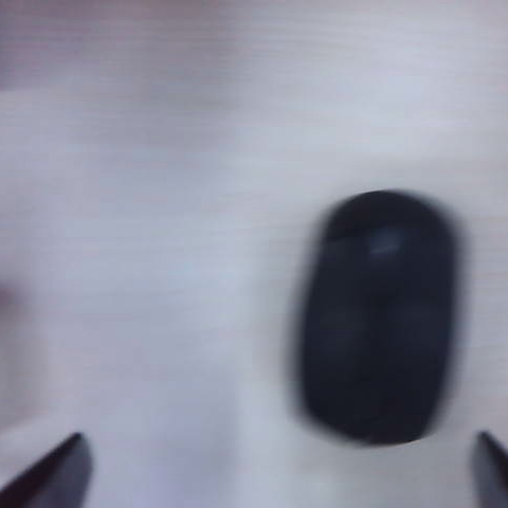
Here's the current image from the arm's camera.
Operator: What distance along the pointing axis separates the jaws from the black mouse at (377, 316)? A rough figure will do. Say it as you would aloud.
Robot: seventy-five millimetres
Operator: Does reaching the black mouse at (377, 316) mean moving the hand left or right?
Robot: right
